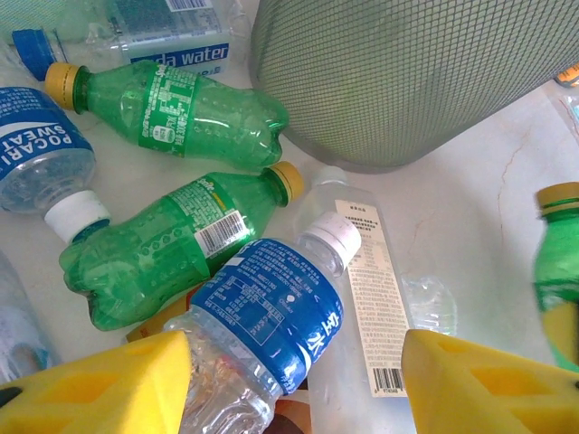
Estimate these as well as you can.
Question: If I tell someone standing where the camera is to look right of the Pocari Sweat bottle at (36, 157) to find the blue label at (272, 316), is that correct advice?
Answer: Yes.

Question: Which arrow key, right or left, moves a cursor on this image from the blue label at (272, 316) toward the Pocari Sweat bottle at (36, 157)?
Answer: Left.

Question: Compared with the blue label at (272, 316), does the Pocari Sweat bottle at (36, 157) have more room between it and the photo's top edge?
Answer: No.

